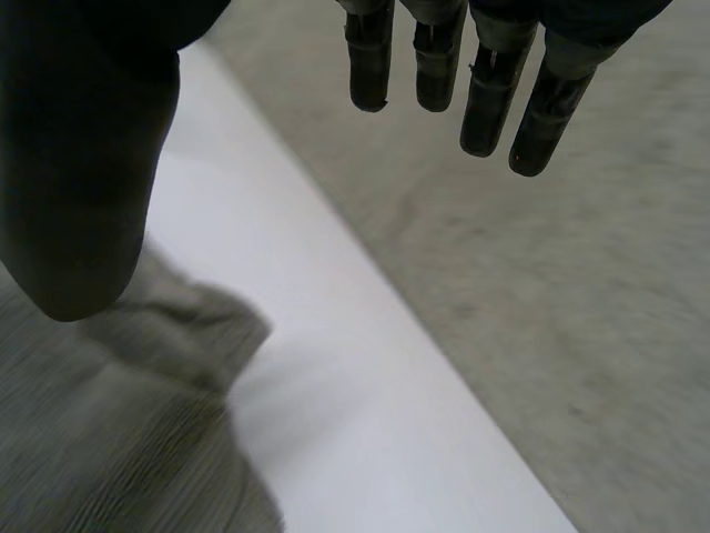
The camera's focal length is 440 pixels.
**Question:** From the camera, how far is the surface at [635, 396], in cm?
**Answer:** About 55.6 centimetres.

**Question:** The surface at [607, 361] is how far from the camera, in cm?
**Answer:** About 56.9 centimetres.

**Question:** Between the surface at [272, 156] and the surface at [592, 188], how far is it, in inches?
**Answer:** About 19.2 inches.

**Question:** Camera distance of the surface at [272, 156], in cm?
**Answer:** About 74.2 centimetres.

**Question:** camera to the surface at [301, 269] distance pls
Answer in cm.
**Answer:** About 60.6 centimetres.

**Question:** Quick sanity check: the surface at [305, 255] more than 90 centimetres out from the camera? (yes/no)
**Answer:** No.

